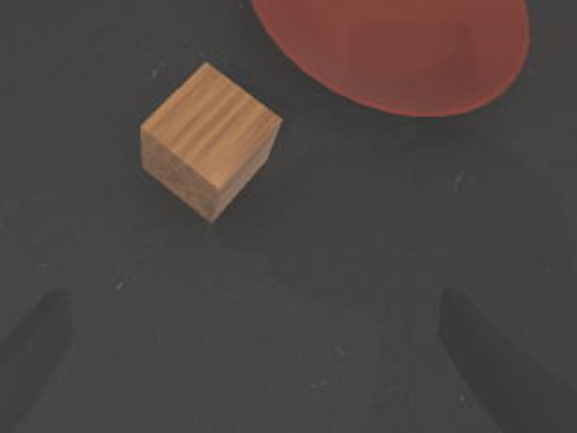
In this image, the depth of the spot at (272, 239) is roughly 10.9 inches.
The depth at the cube located at (208, 141) is 9.5 inches.
In camera coordinates, the spot at (102, 226) has a depth of 10.4 inches.
